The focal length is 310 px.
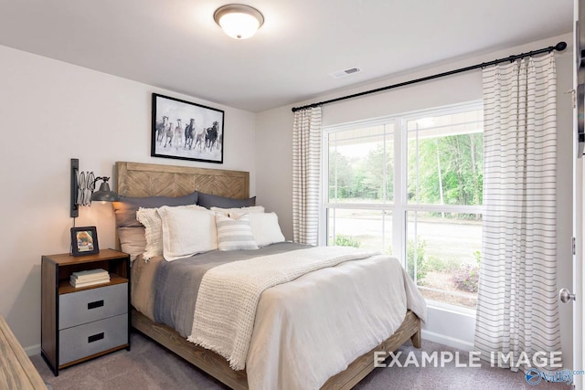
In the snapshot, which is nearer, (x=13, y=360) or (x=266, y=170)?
(x=13, y=360)

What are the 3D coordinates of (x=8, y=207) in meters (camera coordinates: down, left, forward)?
(0.10, 2.21, 2.43)

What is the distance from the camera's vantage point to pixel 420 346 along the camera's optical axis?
2631 mm

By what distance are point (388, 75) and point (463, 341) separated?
2.48m

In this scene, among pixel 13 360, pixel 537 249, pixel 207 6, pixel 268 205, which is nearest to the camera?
pixel 13 360

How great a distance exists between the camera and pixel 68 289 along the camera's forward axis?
7.57 ft

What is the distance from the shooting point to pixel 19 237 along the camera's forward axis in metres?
2.49

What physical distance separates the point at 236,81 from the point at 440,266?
2677 mm

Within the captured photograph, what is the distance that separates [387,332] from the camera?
2.11 meters

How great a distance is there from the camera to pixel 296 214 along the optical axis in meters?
3.75

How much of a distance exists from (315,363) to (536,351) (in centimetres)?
177

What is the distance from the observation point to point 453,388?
2070 millimetres

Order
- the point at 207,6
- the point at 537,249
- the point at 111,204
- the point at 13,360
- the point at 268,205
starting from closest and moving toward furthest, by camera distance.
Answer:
the point at 13,360, the point at 207,6, the point at 537,249, the point at 111,204, the point at 268,205

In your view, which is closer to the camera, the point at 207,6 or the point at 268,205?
the point at 207,6

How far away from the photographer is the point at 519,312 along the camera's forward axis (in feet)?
7.56

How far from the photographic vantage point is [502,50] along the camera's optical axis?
249 centimetres

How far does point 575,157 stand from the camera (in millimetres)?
1211

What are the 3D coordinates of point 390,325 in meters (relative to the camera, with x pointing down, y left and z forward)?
(0.90, -0.68, 2.16)

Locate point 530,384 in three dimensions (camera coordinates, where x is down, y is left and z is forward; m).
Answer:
(1.28, -1.61, 2.11)

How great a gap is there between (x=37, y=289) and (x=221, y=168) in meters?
2.15

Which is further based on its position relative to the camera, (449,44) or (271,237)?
(271,237)

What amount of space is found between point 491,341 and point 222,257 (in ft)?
7.14

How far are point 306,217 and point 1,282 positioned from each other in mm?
2732
